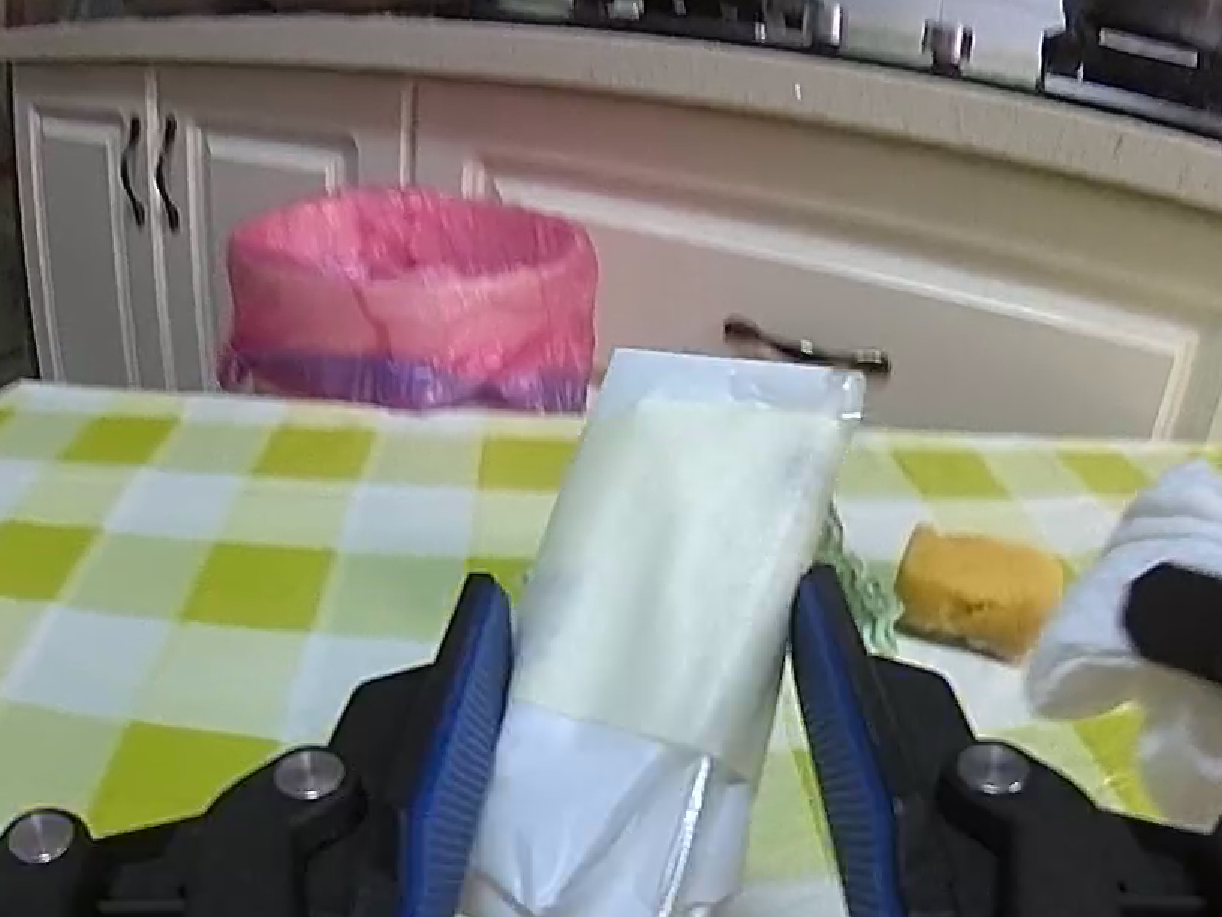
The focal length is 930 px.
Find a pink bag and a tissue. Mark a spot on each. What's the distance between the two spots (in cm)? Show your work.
Pink bag: at (411, 303), depth ≈ 48.9 cm
Tissue: at (1198, 523), depth ≈ 15.4 cm
Difference across the image ≈ 24.5 cm
Depth difference = 48.9 − 15.4 = 33.5 cm
Distance = √(difference across the image² + depth difference²) = √(24.5² + 33.5²) = 41.5 cm
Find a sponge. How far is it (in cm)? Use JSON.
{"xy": [977, 583], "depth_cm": 34.0}
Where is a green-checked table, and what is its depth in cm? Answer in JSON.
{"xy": [56, 583], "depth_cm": 31.6}
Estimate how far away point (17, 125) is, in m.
1.04
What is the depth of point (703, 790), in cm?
10.5
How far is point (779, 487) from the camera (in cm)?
12.6
